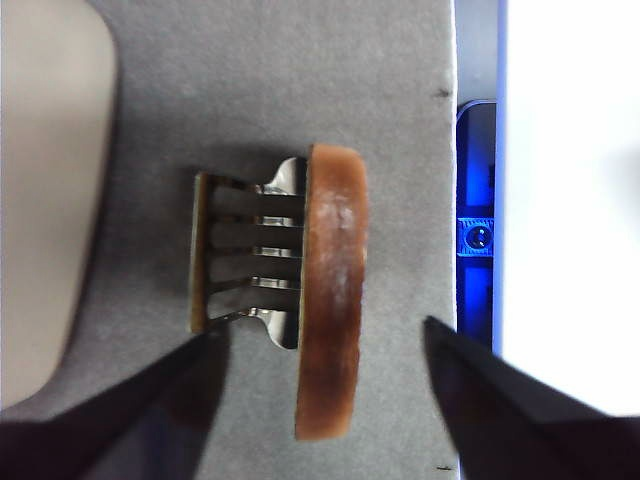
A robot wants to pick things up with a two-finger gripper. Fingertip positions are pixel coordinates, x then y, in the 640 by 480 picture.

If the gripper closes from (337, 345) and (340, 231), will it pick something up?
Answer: No

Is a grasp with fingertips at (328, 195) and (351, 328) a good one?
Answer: No

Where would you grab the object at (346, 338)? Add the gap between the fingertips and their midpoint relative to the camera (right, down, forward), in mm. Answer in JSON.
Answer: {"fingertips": [[283, 285], [397, 291]], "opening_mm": 41, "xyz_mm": [4, 17, 164]}

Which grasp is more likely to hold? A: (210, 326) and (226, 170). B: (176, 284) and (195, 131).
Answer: A

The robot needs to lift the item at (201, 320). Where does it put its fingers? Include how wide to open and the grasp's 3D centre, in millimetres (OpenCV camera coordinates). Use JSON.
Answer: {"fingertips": [[208, 170], [218, 325]], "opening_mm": 90, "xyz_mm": [-66, 4, 262]}

